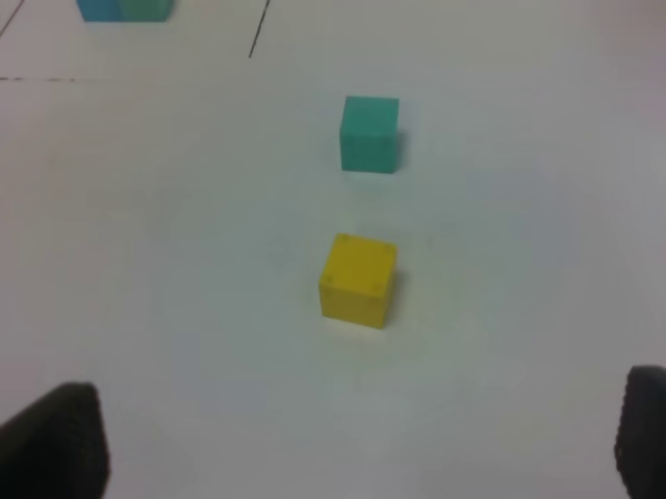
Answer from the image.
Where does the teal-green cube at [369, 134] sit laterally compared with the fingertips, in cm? Roughly 2.5 cm to the right.
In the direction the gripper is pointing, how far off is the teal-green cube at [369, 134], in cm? Around 35.8 cm to go.
